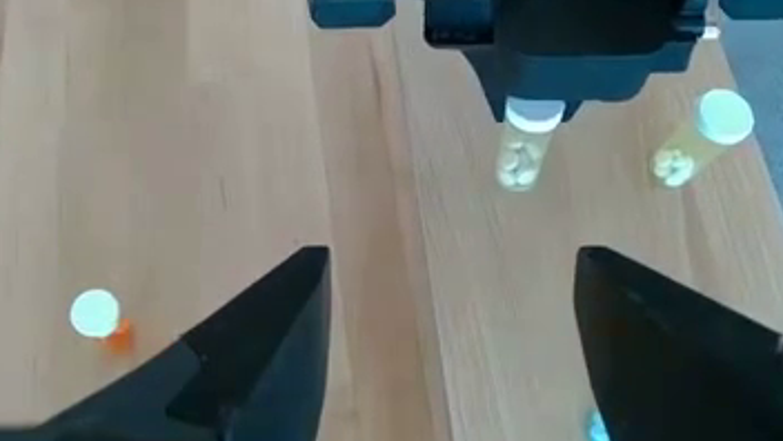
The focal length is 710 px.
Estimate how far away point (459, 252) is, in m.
0.353
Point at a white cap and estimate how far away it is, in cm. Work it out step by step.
Position in the image: (726, 112)
Endpoints: (697, 118), (752, 118)
Size in pixels = 752 - 697 = 55 px
Real size: about 2.7 cm
Distance = focal length * real size / size in pixels = 710 * 2.7 / 55 = 34.9 cm
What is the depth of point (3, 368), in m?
0.448
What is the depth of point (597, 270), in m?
0.095
